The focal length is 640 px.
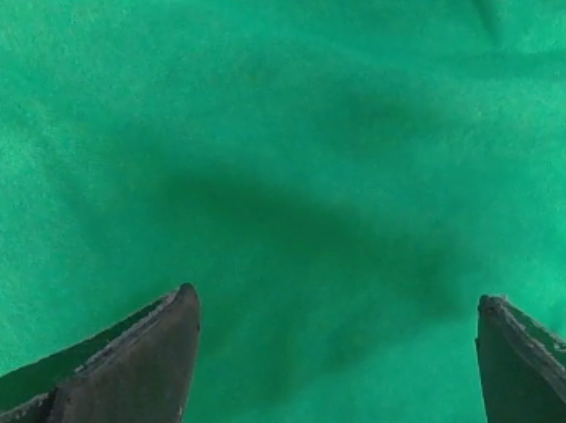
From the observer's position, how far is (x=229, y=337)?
0.164 metres

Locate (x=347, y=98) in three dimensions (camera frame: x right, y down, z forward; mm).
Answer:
(17, -28, 162)

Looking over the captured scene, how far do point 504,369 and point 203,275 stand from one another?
7.6 cm

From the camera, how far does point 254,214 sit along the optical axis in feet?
0.530

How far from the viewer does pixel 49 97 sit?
146mm

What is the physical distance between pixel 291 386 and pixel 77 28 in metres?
0.101

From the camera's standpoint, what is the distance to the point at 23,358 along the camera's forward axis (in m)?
0.151

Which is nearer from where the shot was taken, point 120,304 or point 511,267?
point 120,304

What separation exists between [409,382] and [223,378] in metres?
0.054

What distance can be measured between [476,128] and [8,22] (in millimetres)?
114

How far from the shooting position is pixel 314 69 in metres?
0.160

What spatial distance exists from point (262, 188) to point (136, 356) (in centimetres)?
6.0

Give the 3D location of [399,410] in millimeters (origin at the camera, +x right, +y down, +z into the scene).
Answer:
(34, 58, 181)

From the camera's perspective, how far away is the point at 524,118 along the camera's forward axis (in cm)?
17.3

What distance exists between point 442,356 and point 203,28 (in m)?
0.111

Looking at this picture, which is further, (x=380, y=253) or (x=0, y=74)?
(x=380, y=253)

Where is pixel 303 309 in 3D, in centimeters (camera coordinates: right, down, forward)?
(0.6, 2.6, 16.8)

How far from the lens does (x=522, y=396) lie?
0.104 m

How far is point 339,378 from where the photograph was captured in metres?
0.174

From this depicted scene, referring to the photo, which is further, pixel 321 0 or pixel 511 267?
pixel 511 267

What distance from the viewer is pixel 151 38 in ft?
0.492
